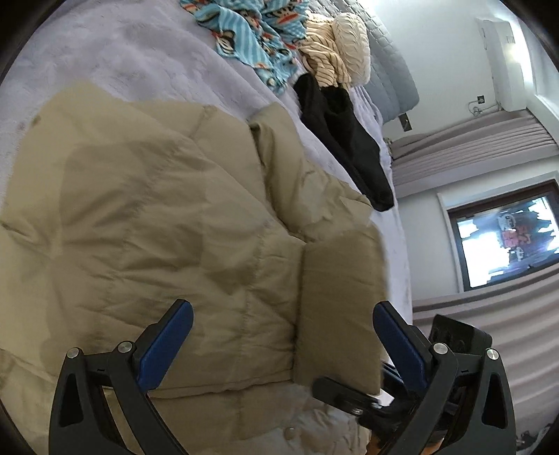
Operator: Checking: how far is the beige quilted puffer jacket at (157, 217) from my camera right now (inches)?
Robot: 4.6 in.
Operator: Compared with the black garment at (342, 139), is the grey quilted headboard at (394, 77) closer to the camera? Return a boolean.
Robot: False
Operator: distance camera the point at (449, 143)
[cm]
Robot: It's 132.8 cm away.
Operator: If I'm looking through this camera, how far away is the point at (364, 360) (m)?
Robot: Close to 0.139 m.
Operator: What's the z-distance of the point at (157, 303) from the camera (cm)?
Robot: 11.0 cm or so.
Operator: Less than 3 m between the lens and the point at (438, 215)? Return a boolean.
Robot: True
